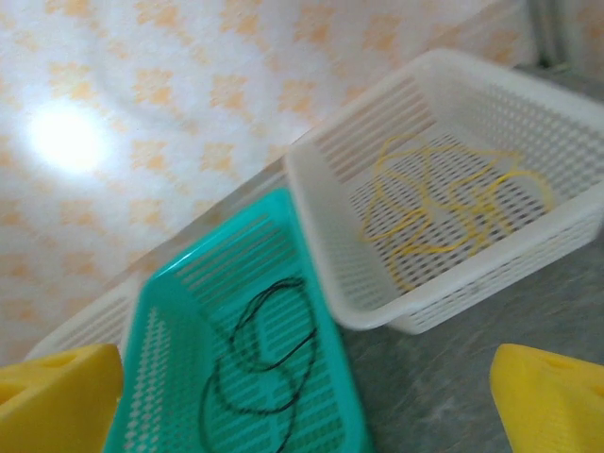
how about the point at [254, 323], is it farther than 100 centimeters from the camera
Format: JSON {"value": false}
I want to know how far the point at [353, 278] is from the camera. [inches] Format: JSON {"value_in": 14.1}
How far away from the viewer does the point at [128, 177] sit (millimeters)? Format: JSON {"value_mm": 528}
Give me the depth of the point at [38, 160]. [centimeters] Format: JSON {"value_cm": 48.8}
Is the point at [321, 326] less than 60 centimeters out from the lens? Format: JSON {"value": true}
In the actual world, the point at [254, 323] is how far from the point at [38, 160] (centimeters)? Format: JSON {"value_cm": 36.2}
